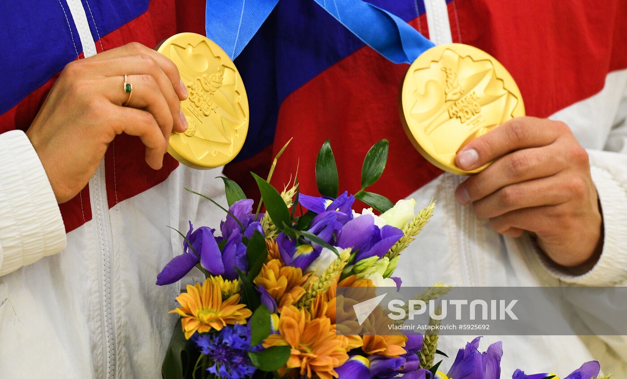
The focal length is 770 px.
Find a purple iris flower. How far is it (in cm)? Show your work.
Position in the image: (212, 247)
Edges: (158, 284), (258, 221)
Span in the image = √((258 − 158)² + (284 − 221)²) = 118 px
Actual span ≈ 7.0 cm
Depth = focal length × actual span ÷ span in the image = 770 × 7.0 ÷ 118 = 45.7 cm
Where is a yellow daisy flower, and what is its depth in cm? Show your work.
Position in the image: (208, 308)
Edges: (170, 311), (251, 312)
Span in the image = √((251 − 170)² + (312 − 311)²) = 81 px
Actual span ≈ 4.5 cm
Depth = focal length × actual span ÷ span in the image = 770 × 4.5 ÷ 81 = 42.8 cm
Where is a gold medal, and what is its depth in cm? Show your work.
Position in the image: (207, 103)
Edges: (197, 34), (217, 165)
Span in the image = √((217 − 197)² + (165 − 34)²) = 133 px
Actual span ≈ 9.8 cm
Depth = focal length × actual span ÷ span in the image = 770 × 9.8 ÷ 133 = 56.7 cm
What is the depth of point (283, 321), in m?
0.41
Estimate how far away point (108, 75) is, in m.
0.48
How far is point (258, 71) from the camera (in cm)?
69.8
